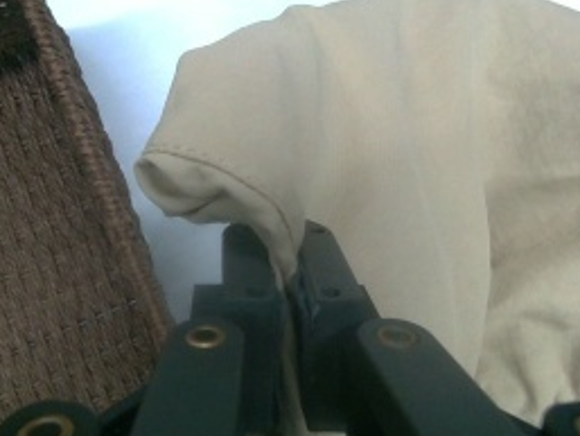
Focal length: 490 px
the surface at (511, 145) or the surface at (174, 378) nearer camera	the surface at (174, 378)
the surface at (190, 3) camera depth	0.328 meters
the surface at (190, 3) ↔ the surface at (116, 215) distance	0.184 meters
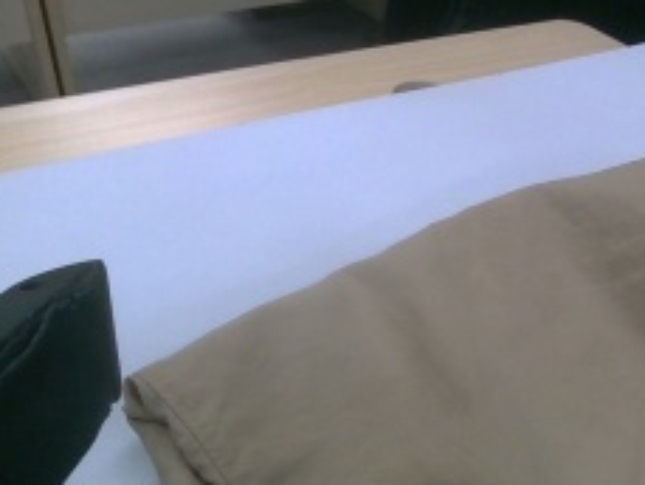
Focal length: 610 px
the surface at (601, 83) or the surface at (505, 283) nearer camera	the surface at (505, 283)
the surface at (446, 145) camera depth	0.349 meters
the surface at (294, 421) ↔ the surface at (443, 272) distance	0.083 meters
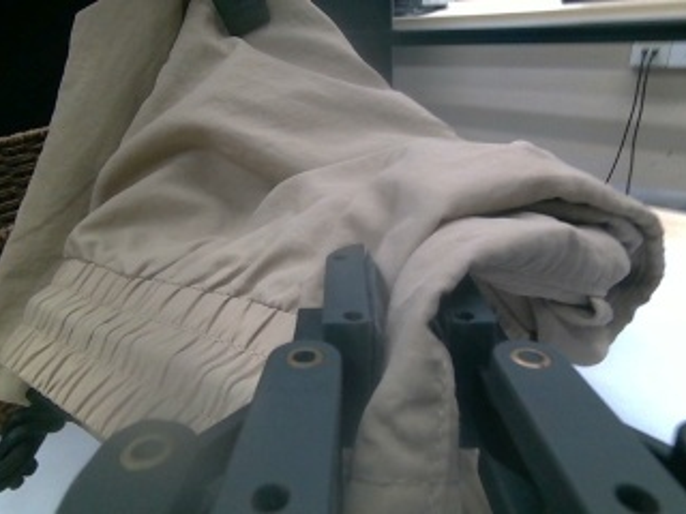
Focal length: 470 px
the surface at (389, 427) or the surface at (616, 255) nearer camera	the surface at (389, 427)
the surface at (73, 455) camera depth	0.262 meters
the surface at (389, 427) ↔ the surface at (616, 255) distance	0.072 meters
